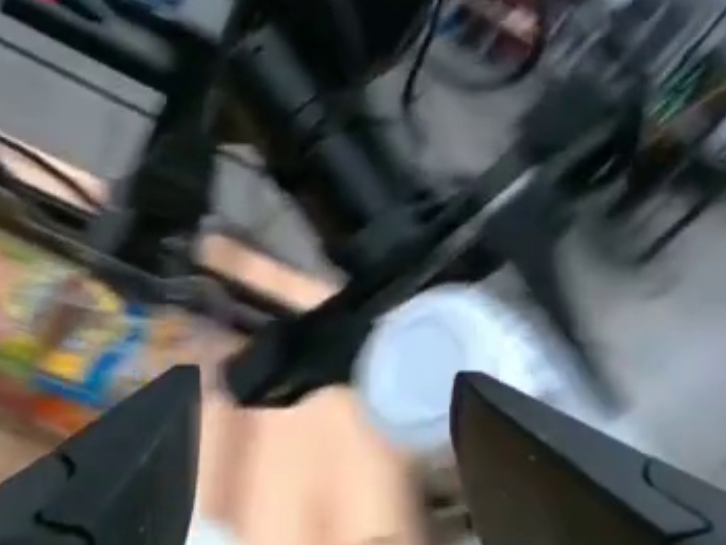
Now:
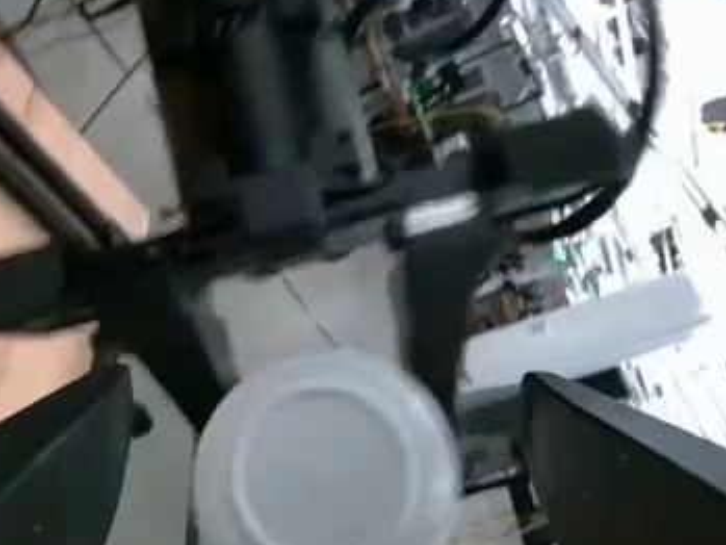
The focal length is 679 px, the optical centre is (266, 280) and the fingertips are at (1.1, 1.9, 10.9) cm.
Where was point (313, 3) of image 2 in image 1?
[362, 108]
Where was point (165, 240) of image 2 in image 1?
[336, 297]
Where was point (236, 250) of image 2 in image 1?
[386, 284]
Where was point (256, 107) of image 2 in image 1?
[348, 185]
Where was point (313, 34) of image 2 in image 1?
[368, 126]
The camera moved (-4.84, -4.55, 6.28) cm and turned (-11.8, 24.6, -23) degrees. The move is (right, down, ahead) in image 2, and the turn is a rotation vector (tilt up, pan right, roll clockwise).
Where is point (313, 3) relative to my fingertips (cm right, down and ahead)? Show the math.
Same point in image 1: (362, 108)
Lens distortion: small
Corrected for the turn = (362, 108) rotated by (11.8, -24.6, 23) degrees = (164, -56)
Shift in x = 164 - 313 = -149 px
Pixels from centre = 164 - 266 = -102 px
Depth = (focal length · move right - pixels from centre · move ahead) / shift = (679 · (-4.84) - (-102) · 6.28) / (-149) = (-3286.36 - (-640.56)) / (-149) = -2645.8 / (-149) = 17.8 cm
Right of the camera = (x - centre x) · depth / focal length = (313 - 266) · 17.8 / 679 = 1.2 cm
Down from the camera = (y - centre y) · depth / focal length = (3 - 280) · 17.8 / 679 = -7.3 cm
From the fingertips = (right, down, depth) - fingertips = (1.2, -7.3, 17.8) - (1.1, 1.9, 10.9) = (0.1, -9.2, 6.9) cm
Is that point where the fingertips would close? no
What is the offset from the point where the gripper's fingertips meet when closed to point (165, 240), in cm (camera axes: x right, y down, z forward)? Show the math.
Same point in image 1: (336, 297)
Lens distortion: small
Corrected for the turn = (336, 297) rotated by (11.8, -24.6, 23) degrees = (59, 121)
Shift in y = 121 - 240 = -119 px
Pixels from centre = 121 - 280 = -159 px
Depth = (focal length · move down - pixels from centre · move ahead) / shift = (679 · (-4.55) - (-159) · 6.28) / (-119) = (-3089.45 - (-998.52)) / (-119) = -2090.93 / (-119) = 17.6 cm
Right of the camera = (x - centre x) · depth / focal length = (165 - 266) · 17.6 / 679 = -2.6 cm
Down from the camera = (y - centre y) · depth / focal length = (240 - 280) · 17.6 / 679 = -1.0 cm
From the fingertips = (right, down, depth) - fingertips = (-2.6, -1.0, 17.6) - (1.1, 1.9, 10.9) = (-3.7, -2.9, 6.7) cm
Is that point where the fingertips would close? no
